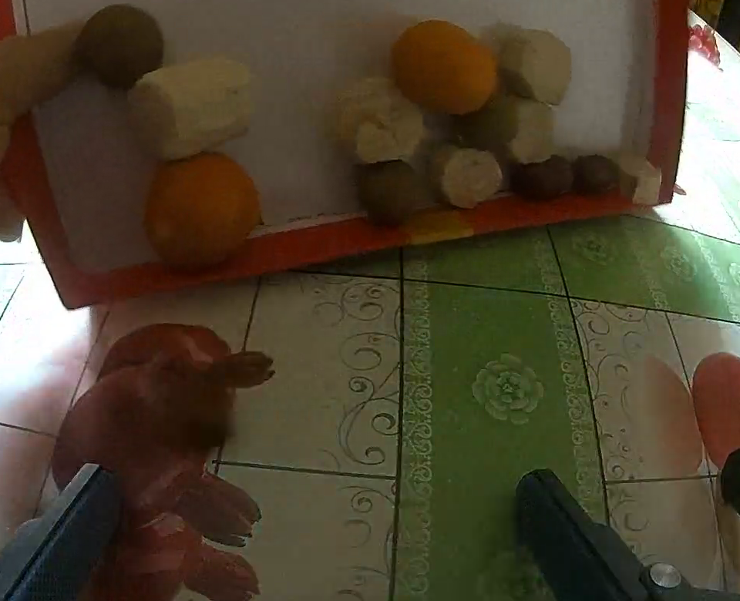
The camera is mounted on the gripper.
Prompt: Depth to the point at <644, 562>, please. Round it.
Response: approximately 4 in

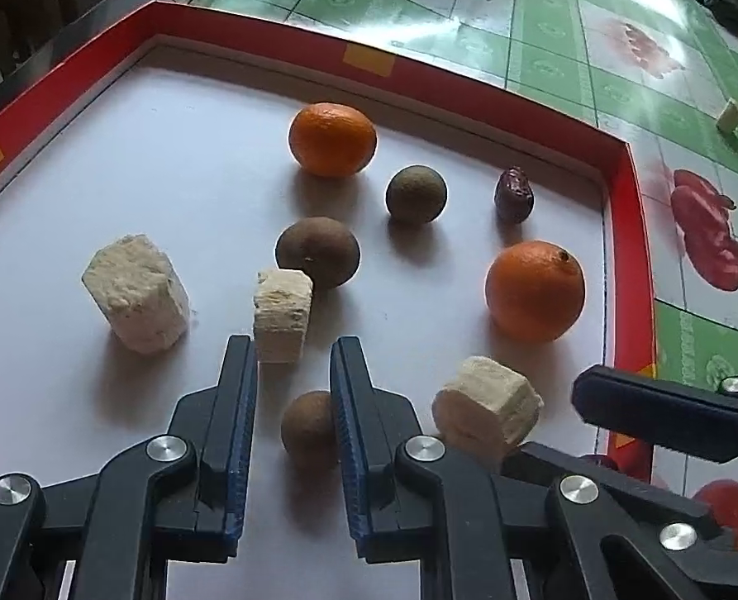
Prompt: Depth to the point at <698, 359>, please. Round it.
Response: approximately 8 in

